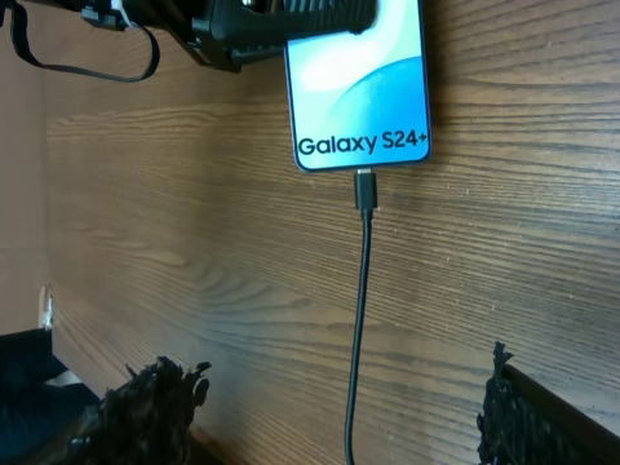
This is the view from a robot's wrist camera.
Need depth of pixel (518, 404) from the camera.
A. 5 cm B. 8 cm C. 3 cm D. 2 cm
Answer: B
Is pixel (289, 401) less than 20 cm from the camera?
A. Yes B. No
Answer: B
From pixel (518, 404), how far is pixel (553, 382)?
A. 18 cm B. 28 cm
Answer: A
